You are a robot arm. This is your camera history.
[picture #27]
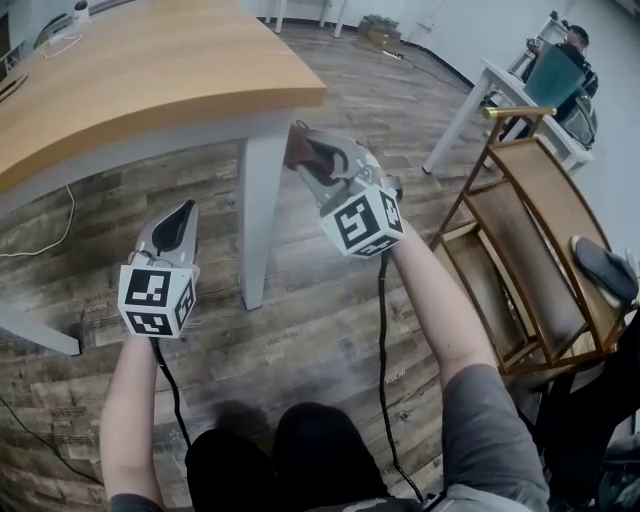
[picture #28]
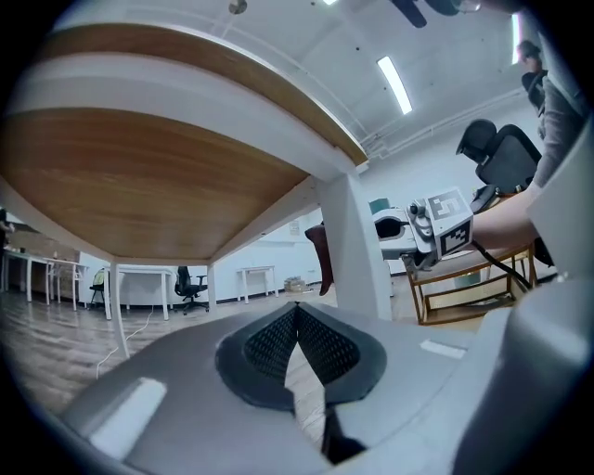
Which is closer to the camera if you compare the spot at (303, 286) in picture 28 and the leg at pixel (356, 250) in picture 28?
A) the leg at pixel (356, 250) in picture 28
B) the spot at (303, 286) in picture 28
A) the leg at pixel (356, 250) in picture 28

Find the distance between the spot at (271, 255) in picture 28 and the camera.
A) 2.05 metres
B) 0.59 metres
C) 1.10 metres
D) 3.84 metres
D) 3.84 metres

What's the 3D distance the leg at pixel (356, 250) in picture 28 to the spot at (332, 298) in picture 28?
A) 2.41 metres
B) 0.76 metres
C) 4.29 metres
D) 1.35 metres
A) 2.41 metres

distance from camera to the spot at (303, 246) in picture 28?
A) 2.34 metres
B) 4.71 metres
B) 4.71 metres

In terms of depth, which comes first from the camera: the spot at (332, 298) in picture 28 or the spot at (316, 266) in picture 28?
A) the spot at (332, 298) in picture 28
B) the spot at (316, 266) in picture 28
A) the spot at (332, 298) in picture 28

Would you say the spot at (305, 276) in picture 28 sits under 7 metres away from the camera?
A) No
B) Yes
B) Yes

